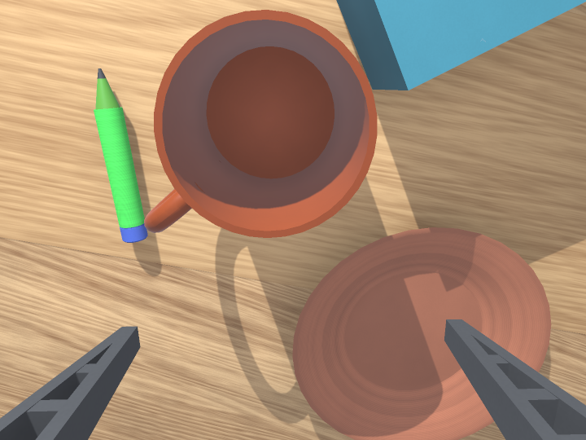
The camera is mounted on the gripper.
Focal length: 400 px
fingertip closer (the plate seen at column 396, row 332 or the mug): mug
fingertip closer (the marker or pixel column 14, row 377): marker
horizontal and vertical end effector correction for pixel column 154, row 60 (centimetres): left by 7.8; up by 8.5
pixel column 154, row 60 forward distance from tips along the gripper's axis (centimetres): 15.1
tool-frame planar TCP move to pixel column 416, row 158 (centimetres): right by 8.1; up by 2.8
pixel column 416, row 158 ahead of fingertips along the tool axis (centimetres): 15.7
